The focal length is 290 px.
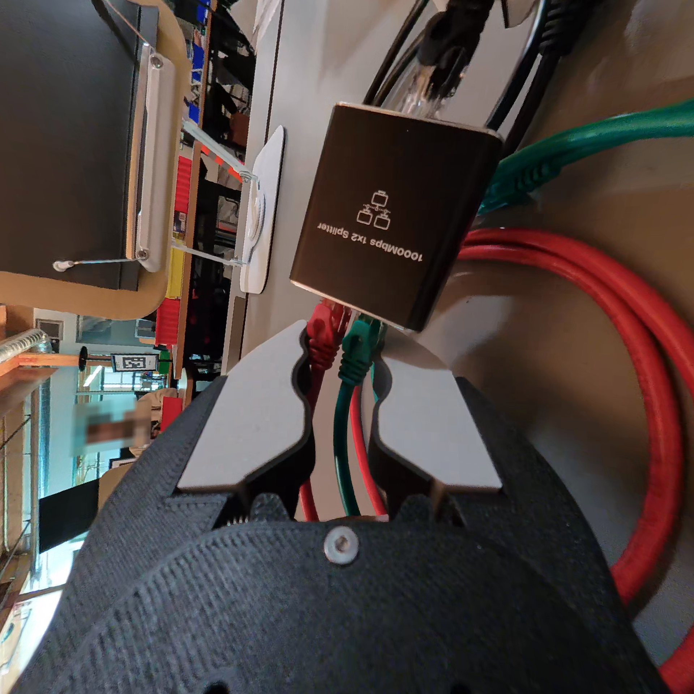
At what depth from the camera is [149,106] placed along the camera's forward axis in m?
0.295

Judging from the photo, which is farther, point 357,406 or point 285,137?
point 285,137

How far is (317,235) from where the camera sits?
0.319ft

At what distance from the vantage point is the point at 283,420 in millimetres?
78

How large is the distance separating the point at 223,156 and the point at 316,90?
0.185m

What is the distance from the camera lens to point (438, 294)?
0.088 meters

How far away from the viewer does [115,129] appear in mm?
304

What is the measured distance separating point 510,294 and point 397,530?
0.101 metres

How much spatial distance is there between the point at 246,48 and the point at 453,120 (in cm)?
522.5

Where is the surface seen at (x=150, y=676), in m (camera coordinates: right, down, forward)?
(-0.025, 0.042, 0.037)

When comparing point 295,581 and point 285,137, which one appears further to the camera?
point 285,137

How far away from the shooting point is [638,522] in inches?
3.20

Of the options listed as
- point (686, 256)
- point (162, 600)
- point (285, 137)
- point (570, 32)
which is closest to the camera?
point (162, 600)

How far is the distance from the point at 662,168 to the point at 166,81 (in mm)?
414

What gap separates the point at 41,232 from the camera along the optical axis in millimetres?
311

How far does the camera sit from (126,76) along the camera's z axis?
0.299 metres

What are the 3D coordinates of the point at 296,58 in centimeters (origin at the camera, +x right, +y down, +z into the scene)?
(-6.4, -36.1, 36.5)

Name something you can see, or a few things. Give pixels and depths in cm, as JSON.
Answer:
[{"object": "dark screen", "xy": [75, 142], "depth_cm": 30.2}, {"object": "green plug", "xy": [356, 349], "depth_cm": 10.8}, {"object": "black switch", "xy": [394, 214], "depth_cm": 8.6}, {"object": "red plug", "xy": [324, 334], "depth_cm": 11.0}]
